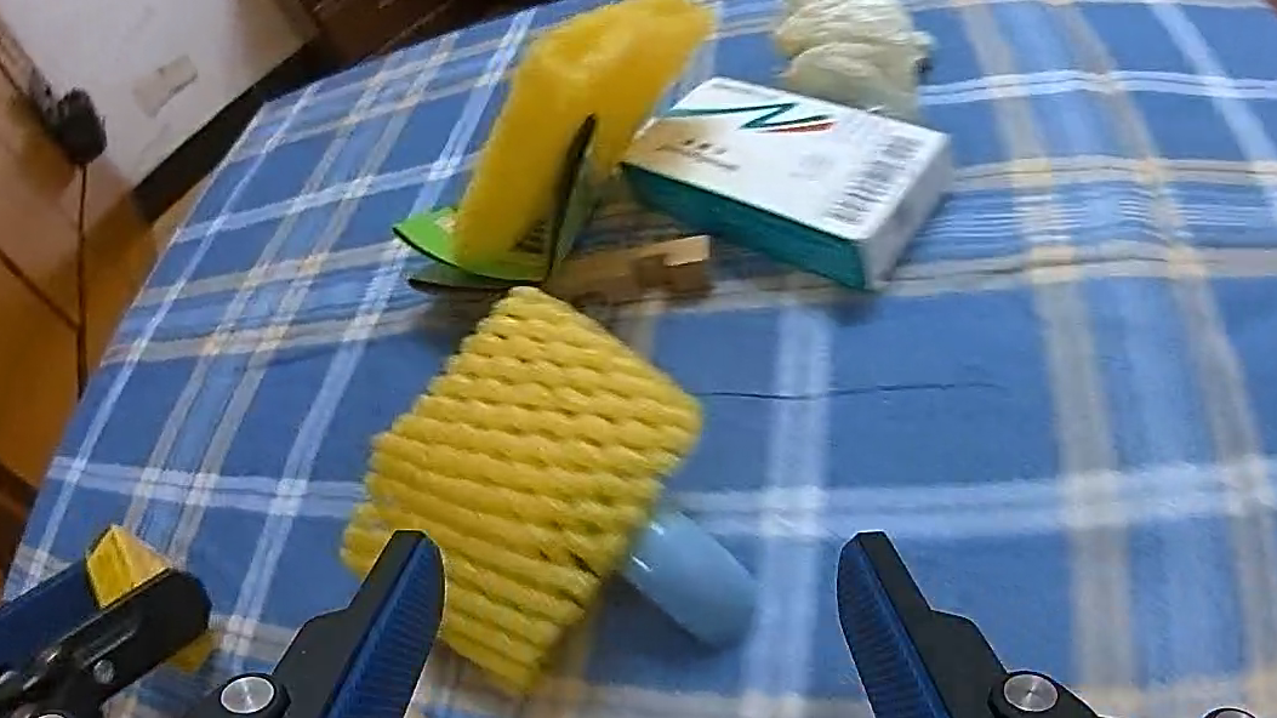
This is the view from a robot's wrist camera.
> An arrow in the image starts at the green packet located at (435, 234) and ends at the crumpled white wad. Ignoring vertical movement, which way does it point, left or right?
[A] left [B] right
[B] right
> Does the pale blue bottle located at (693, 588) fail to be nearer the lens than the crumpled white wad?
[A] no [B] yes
[A] no
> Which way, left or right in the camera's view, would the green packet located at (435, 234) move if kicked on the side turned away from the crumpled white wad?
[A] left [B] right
[B] right
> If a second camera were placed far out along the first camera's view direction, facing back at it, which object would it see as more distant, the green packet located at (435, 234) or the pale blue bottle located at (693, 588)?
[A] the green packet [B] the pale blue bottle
[B] the pale blue bottle
